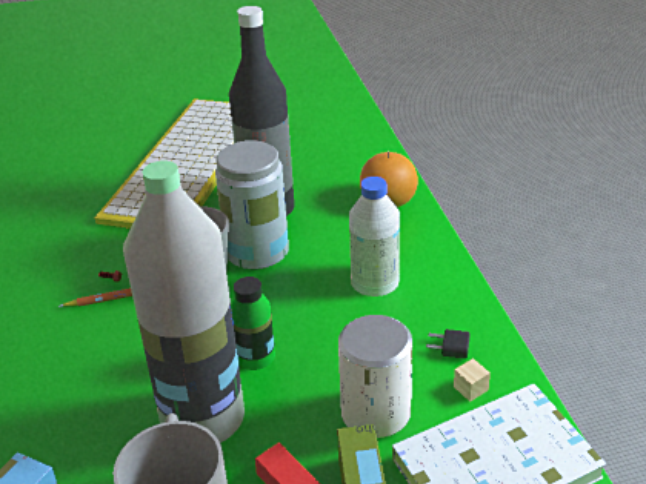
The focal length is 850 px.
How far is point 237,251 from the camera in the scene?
1.11 m

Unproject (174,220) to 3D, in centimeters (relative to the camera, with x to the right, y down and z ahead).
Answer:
(-12.9, -1.9, 75.5)

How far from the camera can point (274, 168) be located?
41.46 inches

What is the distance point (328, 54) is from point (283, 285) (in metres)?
0.69

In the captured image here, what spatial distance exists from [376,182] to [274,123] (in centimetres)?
19.0

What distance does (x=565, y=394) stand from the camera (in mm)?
2097

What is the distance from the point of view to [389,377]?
0.84 metres

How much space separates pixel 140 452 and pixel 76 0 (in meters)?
1.38

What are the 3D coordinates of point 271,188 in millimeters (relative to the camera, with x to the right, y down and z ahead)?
(-63, -67, 1057)

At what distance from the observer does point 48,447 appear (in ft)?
3.00

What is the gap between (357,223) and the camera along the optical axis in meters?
1.02

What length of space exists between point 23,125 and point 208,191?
0.41m

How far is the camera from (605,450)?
1.96m

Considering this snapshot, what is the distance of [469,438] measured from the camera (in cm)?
86.4

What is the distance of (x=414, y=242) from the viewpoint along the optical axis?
3.798ft

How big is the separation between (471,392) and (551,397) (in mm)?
90

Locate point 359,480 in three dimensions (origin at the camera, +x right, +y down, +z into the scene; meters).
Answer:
(0.034, 0.219, 0.806)
